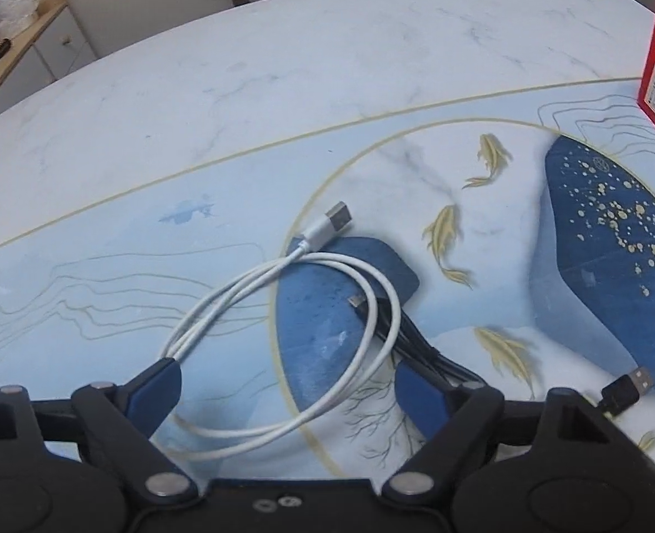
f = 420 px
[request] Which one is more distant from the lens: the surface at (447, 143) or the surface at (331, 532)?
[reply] The surface at (447, 143)
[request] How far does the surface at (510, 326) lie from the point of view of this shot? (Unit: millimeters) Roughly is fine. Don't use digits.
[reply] One hundred seventy-eight millimetres
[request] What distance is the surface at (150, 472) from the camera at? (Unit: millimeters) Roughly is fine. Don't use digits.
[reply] Sixty millimetres
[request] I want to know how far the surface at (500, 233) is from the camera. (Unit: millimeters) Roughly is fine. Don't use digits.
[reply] Two hundred seven millimetres
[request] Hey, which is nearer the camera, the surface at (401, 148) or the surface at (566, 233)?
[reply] The surface at (566, 233)
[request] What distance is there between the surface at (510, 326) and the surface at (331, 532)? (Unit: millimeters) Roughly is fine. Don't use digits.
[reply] One hundred fifty-four millimetres
